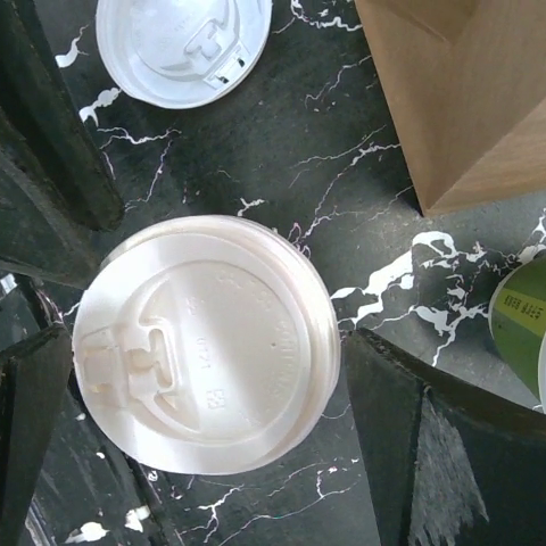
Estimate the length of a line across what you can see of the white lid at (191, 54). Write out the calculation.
Physical span ~ 8.4 cm
Edge pixels: (100, 54), (259, 54)
Span in the image = 259 - 100 = 159 px
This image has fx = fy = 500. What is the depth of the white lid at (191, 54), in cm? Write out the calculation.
Distance from the camera = focal length * physical span / span in the image = 500 * 8.4 / 159 = 26.4 cm
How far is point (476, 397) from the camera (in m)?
0.089
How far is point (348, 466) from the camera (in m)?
0.273
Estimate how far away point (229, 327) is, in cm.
15.2
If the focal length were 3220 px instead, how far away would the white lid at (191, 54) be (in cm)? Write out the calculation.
Distance from the camera = focal length * physical span / span in the image = 3220 * 8.4 / 159 = 170.1 cm
